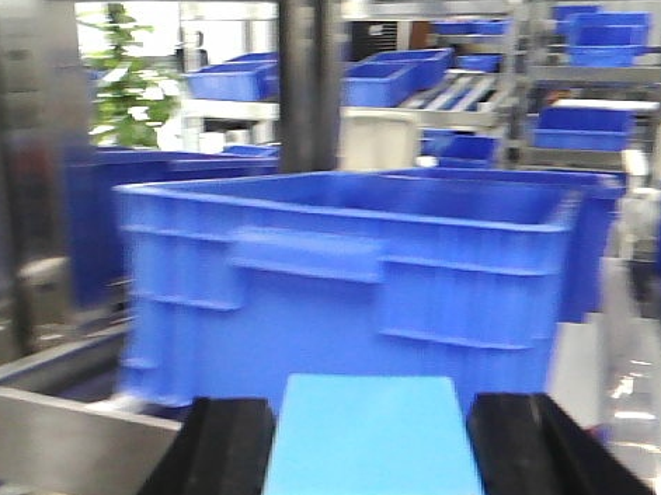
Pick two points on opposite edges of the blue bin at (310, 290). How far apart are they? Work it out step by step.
True span: about 30.6 cm
Opposite edges: (132, 290), (560, 290)
Span in the image = 560 - 132 = 428 px
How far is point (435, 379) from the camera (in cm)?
12.1
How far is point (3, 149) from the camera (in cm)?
59.4
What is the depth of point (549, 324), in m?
0.478
